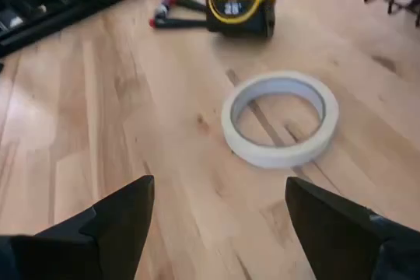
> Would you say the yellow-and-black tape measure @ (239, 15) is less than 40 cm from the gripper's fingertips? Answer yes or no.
Yes.
